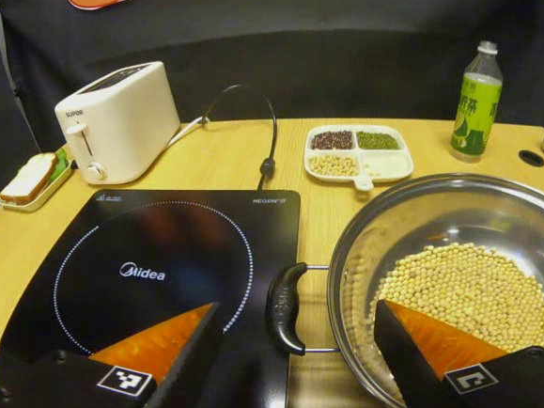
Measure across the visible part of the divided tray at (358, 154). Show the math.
Actual size ≈ 16.2 cm
Edge pixels: (303, 158), (411, 158)
Size in pixels = 411 − 303 = 108 px
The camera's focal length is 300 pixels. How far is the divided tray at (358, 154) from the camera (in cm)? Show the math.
Distance = focal length × actual size / size in pixels = 300 × 16.2 / 108 = 45.0 cm
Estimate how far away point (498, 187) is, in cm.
26.8
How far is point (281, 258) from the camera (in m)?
0.247
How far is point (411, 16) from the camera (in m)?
0.508
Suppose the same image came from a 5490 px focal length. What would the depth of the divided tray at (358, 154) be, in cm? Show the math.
Distance = focal length × actual size / size in pixels = 5490 × 16.2 / 108 = 823.5 cm
